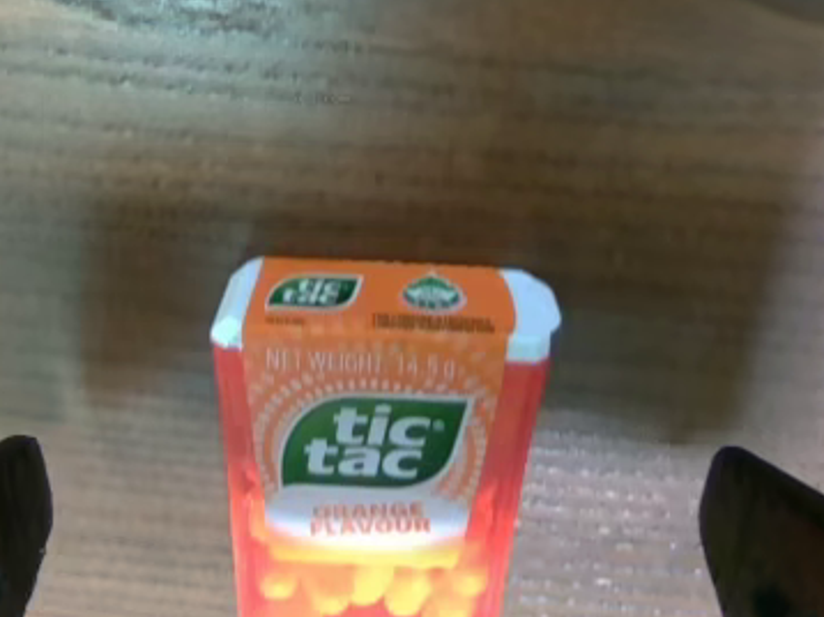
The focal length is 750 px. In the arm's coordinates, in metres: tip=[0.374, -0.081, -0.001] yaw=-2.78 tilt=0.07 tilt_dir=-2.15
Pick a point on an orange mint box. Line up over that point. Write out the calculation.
Orange mint box: pixel (387, 456)
Spot straight below the gripper: (360, 492)
Error right in the image ~ 0.004 m
Error up in the image ~ 0.009 m
Image right, in the arm's axes = (cos(yaw), sin(yaw)) = (cos(-2.78), sin(-2.78)) = (-0.935, -0.354)
Image up, in the arm's axes = (-sin(yaw), cos(yaw)) = (0.354, -0.935)
Move = error right * image right + error up * image up = 0.004 * (-0.935, -0.354) + 0.009 * (0.354, -0.935) = (-0.001, -0.010) m
Target = tip + move = (0.374, -0.081) + (-0.001, -0.010) = (0.373, -0.091) m
Length of the move = sqrt((-0.001)**2 + (-0.010)**2) = 0.010 m
Lined up to begin with (within 0.02 m)? 0.010 < 0.02, so yes
